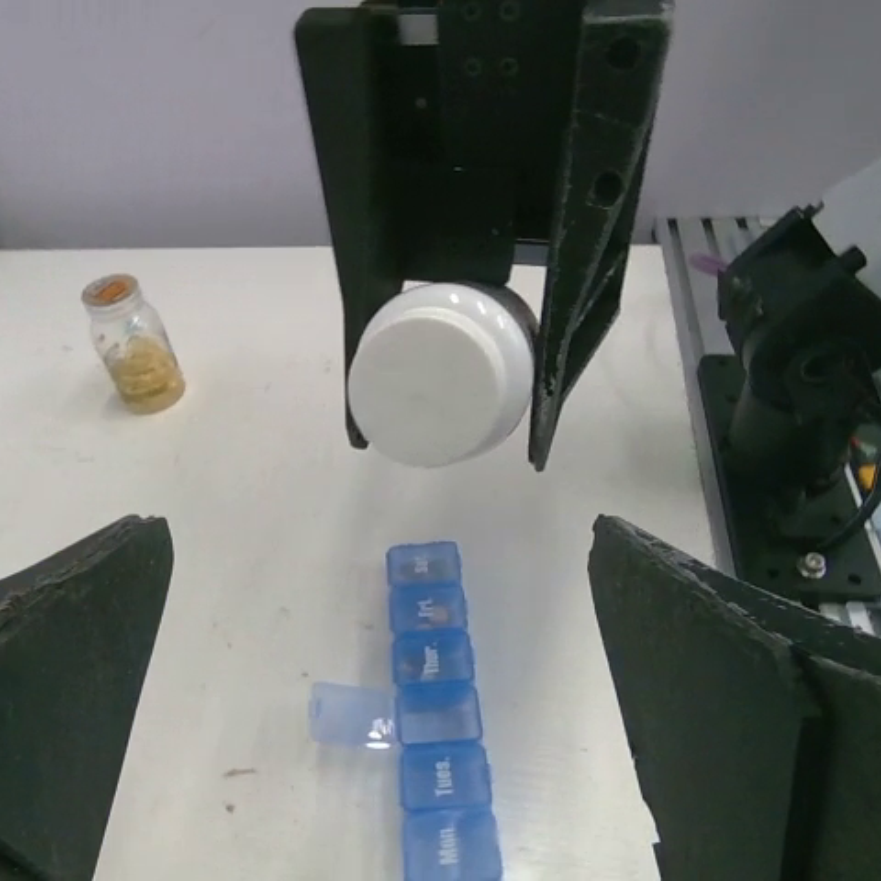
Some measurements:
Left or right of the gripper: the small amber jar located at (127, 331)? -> left
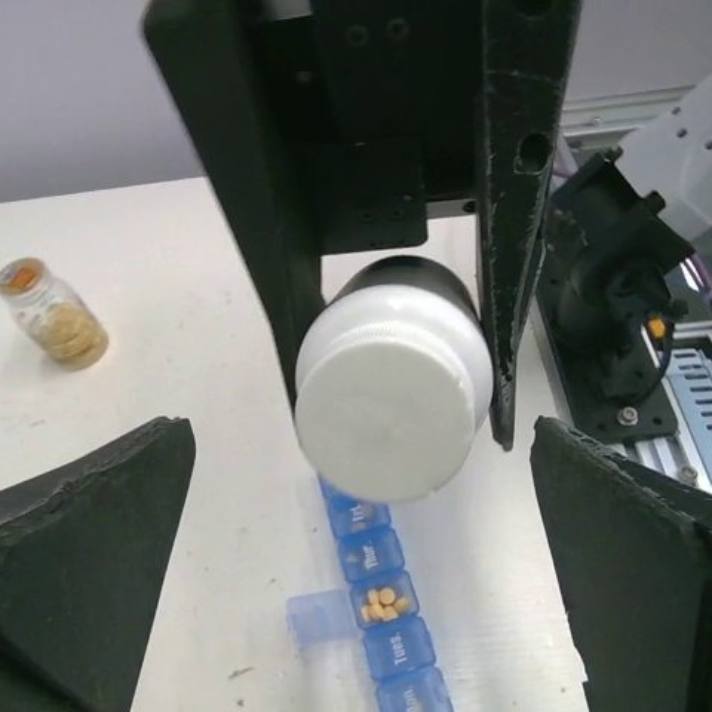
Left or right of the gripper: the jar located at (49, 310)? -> left
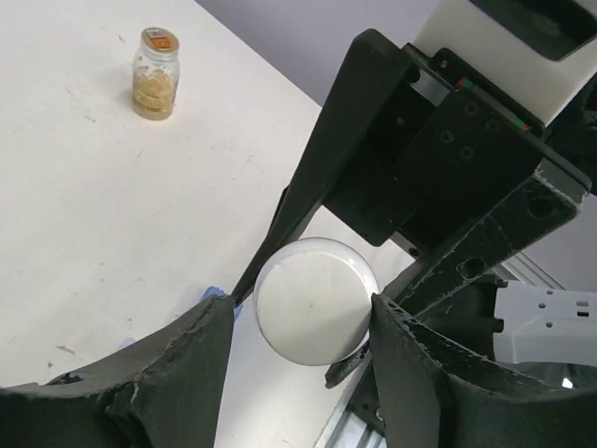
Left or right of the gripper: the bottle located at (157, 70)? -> left
